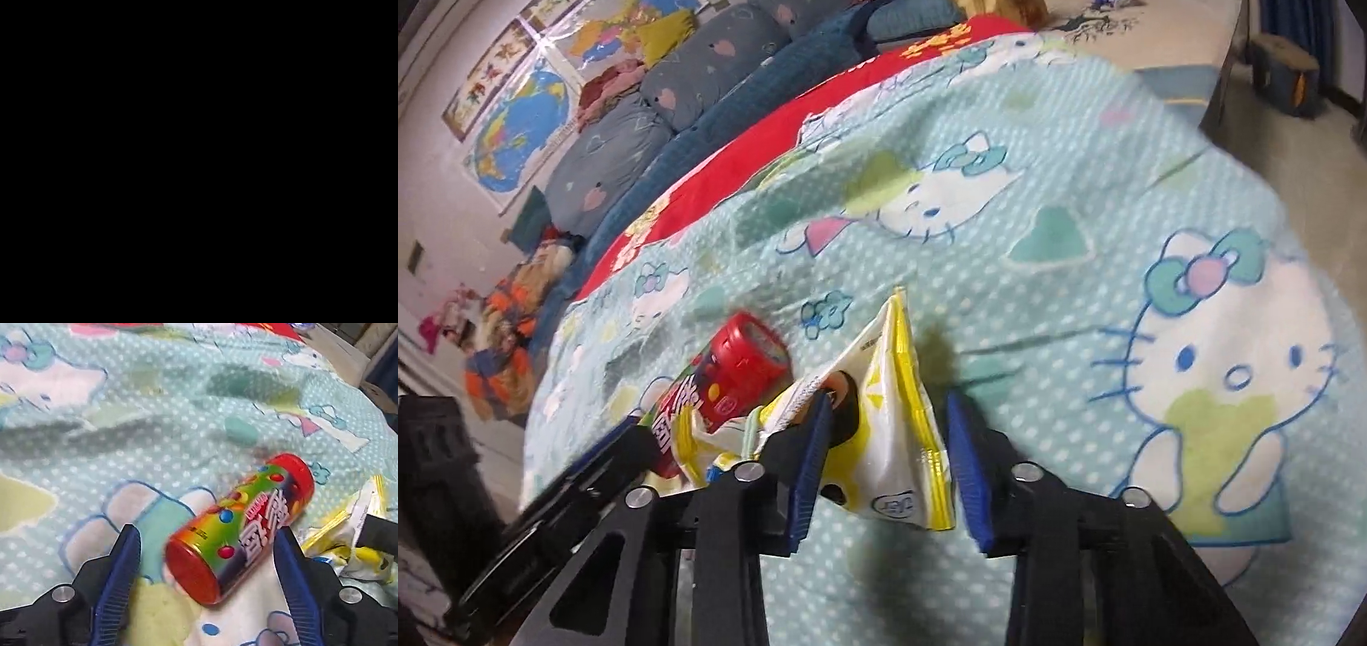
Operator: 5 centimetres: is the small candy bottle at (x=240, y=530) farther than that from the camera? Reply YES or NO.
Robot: YES
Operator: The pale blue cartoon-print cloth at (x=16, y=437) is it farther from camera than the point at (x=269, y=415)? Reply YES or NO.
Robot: NO
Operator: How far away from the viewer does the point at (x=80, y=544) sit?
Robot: about 11.6 centimetres
